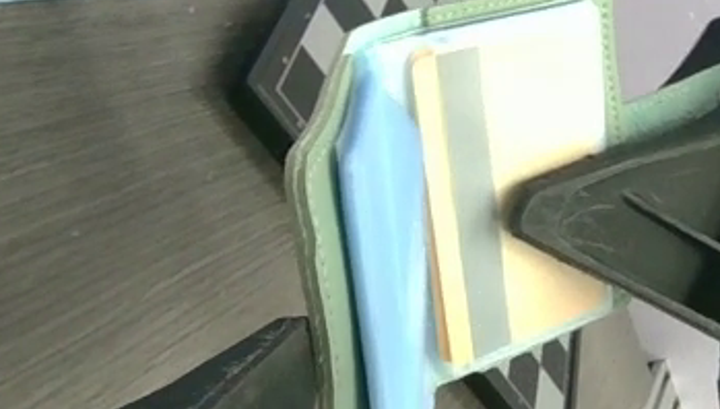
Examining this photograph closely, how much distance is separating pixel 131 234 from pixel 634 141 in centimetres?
17.8

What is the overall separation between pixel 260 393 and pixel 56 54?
233 millimetres

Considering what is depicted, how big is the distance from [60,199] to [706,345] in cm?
66.3

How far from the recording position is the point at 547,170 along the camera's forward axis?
236 mm

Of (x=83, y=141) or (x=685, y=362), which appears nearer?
(x=83, y=141)

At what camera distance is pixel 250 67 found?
0.378m

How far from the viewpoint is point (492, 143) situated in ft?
0.738

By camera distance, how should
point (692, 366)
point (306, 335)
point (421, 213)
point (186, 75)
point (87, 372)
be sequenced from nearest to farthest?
point (306, 335)
point (421, 213)
point (87, 372)
point (186, 75)
point (692, 366)

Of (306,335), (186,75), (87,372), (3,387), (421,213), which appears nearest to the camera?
(306,335)

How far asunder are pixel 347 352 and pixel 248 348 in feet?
0.119

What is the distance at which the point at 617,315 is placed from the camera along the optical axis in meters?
0.752

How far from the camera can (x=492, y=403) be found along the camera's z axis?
49.7 cm

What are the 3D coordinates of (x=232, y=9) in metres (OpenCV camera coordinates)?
(-0.054, -0.085, 0.412)

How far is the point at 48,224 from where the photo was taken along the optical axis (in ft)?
0.996

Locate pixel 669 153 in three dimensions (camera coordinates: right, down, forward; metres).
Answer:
(0.086, -0.014, 0.238)

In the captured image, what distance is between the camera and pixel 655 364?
819mm

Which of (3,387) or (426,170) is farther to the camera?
(3,387)

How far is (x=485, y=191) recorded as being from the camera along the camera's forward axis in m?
0.228

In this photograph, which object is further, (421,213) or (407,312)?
(421,213)

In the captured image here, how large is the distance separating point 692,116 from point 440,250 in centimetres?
9.4

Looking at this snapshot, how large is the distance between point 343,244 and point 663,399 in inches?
27.71

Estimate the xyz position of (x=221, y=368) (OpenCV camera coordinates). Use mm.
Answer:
(-17, 21, 121)

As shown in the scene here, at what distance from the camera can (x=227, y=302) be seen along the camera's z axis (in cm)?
35.8
